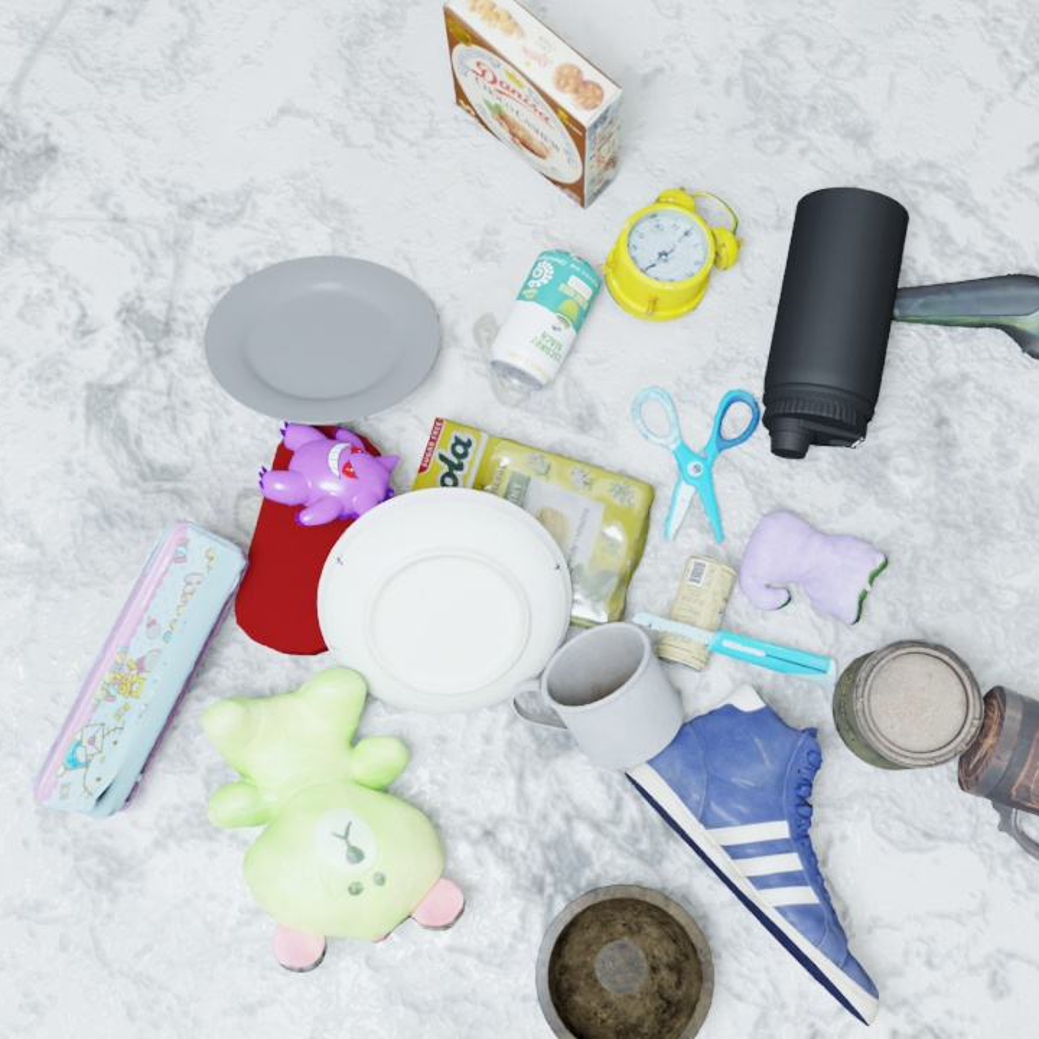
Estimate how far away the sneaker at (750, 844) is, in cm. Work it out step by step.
Edge pixels: (640, 763), (875, 1016)
True size parallel to the image plane ≈ 24.2 cm
Apparent size = sqrt((875 - 640)^2 + (1016 - 763)^2) = 345 px
Focal length ≈ 1320 px
Distance from the camera = focal length * true size / apparent size = 1320 * 24.2 / 345 = 92.6 cm
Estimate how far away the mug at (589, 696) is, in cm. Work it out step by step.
Edge pixels: (558, 650), (668, 746)
True size parallel to the image plane ≈ 10.4 cm
Apparent size = sqrt((668 - 558)^2 + (746 - 650)^2) = 146 px
Distance from the camera = focal length * true size / apparent size = 1320 * 10.4 / 146 = 94.0 cm
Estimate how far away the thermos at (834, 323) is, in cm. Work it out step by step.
Edge pixels: (851, 187), (801, 458)
True size parallel to the image plane ≈ 20.8 cm
Apparent size = sqrt((851 - 801)^2 + (458 - 187)^2) = 276 px
Distance from the camera = focal length * true size / apparent size = 1320 * 20.8 / 276 = 99.5 cm
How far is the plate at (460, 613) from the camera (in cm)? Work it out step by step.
Edge pixels: (317, 599), (572, 599)
True size parallel to the image plane ≈ 18.1 cm
Apparent size = 572 - 317 = 255 px
Distance from the camera = focal length * true size / apparent size = 1320 * 18.1 / 255 = 93.7 cm
